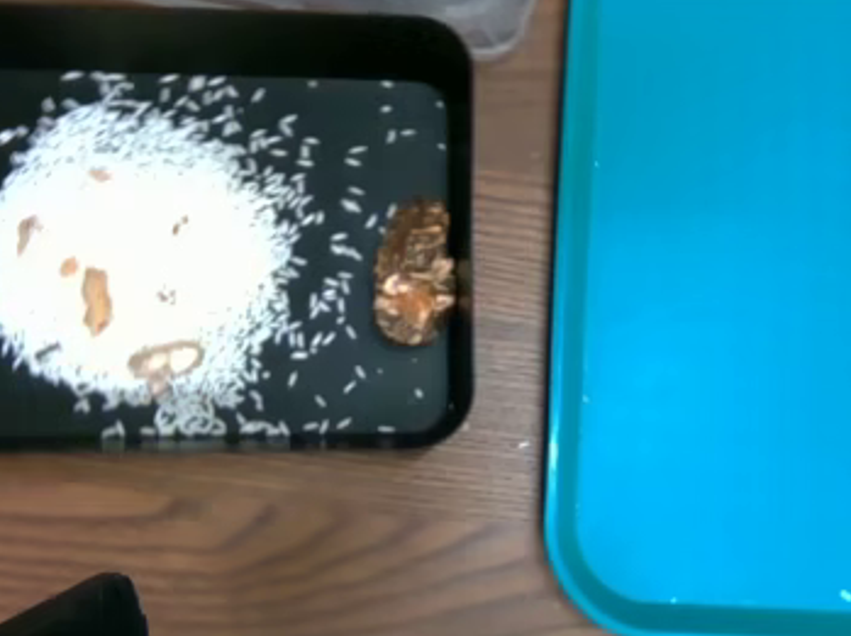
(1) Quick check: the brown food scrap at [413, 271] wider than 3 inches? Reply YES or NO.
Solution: NO
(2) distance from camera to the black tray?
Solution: 14.3 inches, roughly.
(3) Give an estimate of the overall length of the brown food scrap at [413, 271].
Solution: Around 2.4 inches long.
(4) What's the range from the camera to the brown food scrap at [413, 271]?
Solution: That's 13.2 inches.
